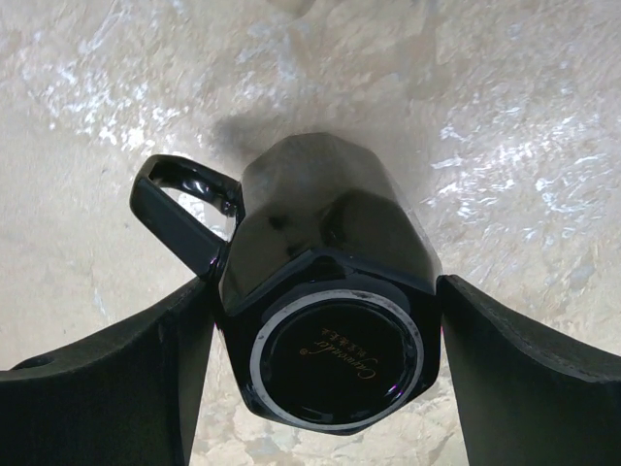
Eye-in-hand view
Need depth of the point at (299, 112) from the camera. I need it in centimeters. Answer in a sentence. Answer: The point at (299, 112) appears at a camera distance of 20 cm.
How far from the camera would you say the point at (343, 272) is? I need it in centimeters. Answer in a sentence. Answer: The distance from the camera to the point at (343, 272) is 11 cm.
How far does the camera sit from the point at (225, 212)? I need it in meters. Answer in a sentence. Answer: The range from the camera to the point at (225, 212) is 0.19 m.
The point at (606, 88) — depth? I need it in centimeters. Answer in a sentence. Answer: From the viewpoint of this photo, the point at (606, 88) is 18 cm away.
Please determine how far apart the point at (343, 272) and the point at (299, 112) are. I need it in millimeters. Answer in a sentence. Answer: The vector from the point at (343, 272) to the point at (299, 112) has a length of 114 mm.
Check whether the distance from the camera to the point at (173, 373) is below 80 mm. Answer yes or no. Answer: no
